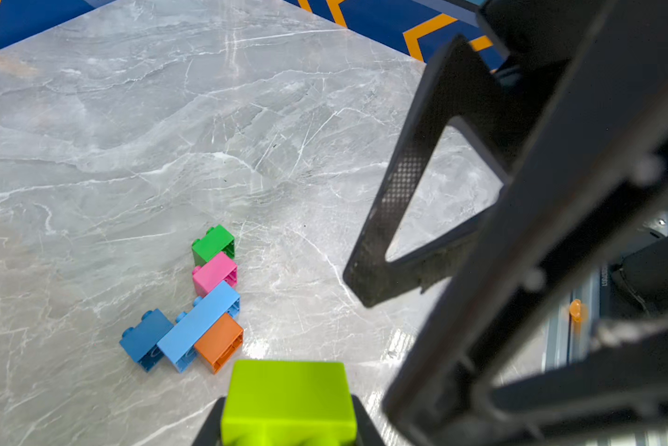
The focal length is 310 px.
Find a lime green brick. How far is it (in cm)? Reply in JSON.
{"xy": [287, 421], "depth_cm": 7.3}
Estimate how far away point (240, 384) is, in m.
0.08
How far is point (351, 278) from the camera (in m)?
0.11
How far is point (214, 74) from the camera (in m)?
0.44
